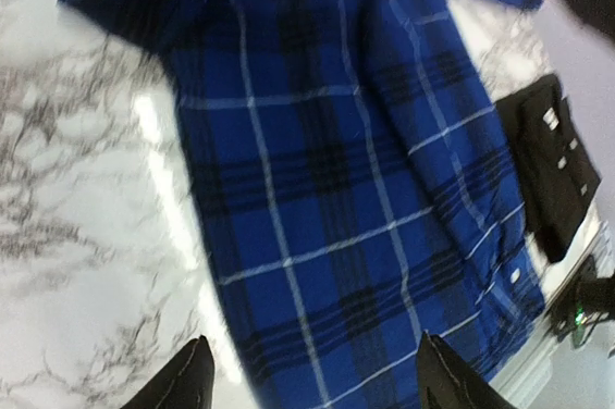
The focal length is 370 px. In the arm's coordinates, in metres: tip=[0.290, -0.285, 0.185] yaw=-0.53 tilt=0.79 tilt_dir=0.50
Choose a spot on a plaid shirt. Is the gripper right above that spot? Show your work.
Plaid shirt: at (356, 193)
Spot straight below the gripper: (203, 292)
Gap right in the image ≈ 0.126 m
Gap up in the image ≈ 0.078 m
Image right, in the arm's axes = (cos(yaw), sin(yaw)) = (cos(-0.53), sin(-0.53)) = (0.863, -0.506)
Image up, in the arm's axes = (-sin(yaw), cos(yaw)) = (0.506, 0.863)
Move = gap right × image right + gap up × image up = 0.126 × (0.863, -0.506) + 0.078 × (0.506, 0.863) = (0.148, 0.004) m
Goal = tip + move = (0.290, -0.285) + (0.148, 0.004) = (0.438, -0.281) m
Length of the move = √(0.148² + 0.004²) = 0.148 m
Lined up (within 0.02 m)? 0.148 ≥ 0.02, so no
